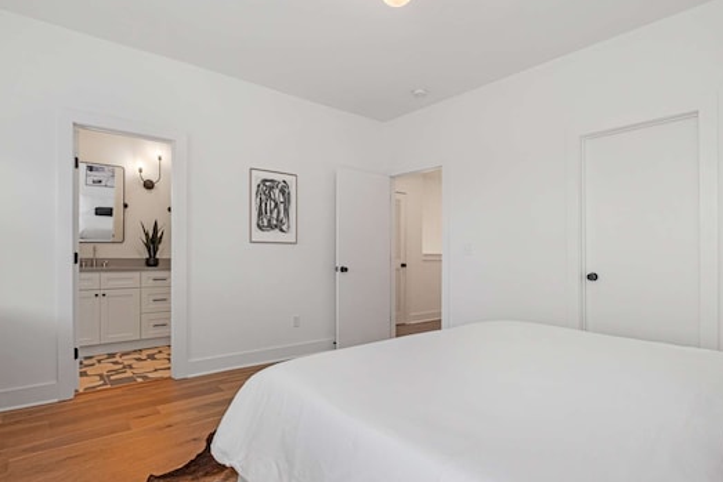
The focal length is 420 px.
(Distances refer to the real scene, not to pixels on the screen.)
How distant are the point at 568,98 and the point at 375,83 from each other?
61.7 inches

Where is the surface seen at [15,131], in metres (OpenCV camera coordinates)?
(-2.22, -0.70, 2.64)

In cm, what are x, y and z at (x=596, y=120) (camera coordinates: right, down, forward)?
(167, -86, 300)

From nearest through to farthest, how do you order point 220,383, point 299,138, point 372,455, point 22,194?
point 372,455
point 22,194
point 220,383
point 299,138

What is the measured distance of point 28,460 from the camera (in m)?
1.95

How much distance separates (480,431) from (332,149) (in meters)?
3.67

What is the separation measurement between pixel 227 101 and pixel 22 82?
1.40 m

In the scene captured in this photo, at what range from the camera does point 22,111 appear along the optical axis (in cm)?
267

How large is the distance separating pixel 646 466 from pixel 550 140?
9.42 feet

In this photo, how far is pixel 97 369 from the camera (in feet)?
11.6

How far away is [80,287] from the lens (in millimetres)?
3952

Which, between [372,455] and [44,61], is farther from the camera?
[44,61]

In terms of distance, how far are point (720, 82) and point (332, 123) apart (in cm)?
305

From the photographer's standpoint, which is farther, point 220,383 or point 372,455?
point 220,383

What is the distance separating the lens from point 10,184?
262 centimetres

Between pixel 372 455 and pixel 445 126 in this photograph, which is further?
pixel 445 126

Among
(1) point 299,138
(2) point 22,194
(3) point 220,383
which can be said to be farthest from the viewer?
(1) point 299,138

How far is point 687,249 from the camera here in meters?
2.64

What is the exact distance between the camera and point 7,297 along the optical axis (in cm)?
260

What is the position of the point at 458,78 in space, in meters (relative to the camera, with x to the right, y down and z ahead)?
(0.83, -1.39, 3.59)

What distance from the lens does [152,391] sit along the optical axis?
2.97 meters

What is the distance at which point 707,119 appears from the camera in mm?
2524

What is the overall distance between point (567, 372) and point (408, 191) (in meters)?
4.92
